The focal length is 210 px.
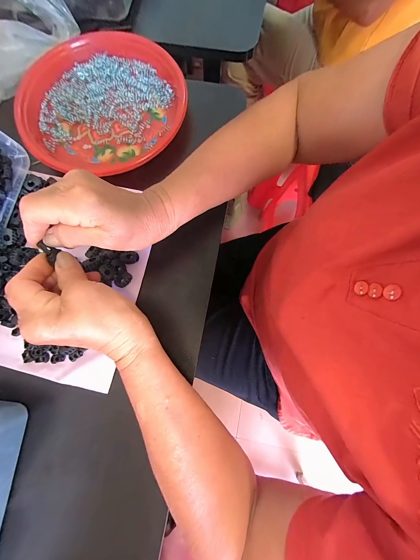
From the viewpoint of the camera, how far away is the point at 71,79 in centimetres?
33.1

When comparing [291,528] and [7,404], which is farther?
[7,404]

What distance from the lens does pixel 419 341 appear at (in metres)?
0.15

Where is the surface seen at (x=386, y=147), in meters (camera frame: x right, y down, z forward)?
(0.155, -0.117, 0.189)

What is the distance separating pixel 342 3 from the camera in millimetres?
396

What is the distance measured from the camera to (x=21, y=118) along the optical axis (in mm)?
295

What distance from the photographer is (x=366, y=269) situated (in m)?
0.19

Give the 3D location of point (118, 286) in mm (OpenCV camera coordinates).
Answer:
(-116, 9, 274)

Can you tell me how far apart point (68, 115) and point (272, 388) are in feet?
1.76

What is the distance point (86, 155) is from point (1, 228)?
5.95 inches

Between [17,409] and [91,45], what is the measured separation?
512 mm

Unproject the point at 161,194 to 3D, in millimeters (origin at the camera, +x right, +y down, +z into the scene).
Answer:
(-50, -88, 221)

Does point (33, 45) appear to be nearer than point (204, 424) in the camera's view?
No

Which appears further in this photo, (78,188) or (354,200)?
(354,200)

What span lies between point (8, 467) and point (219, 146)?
1.391ft

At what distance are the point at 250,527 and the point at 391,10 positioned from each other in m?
0.81

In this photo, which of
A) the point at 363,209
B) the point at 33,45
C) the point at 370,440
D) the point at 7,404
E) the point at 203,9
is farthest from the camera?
the point at 203,9

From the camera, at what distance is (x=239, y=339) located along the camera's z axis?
1.275ft

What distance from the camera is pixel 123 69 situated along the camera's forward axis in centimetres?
33.0

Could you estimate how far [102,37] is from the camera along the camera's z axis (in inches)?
12.62

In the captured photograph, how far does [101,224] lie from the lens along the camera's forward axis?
17.4cm

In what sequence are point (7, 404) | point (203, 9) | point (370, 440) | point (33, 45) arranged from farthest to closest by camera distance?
point (203, 9), point (33, 45), point (7, 404), point (370, 440)

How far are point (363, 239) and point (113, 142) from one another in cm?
34.8
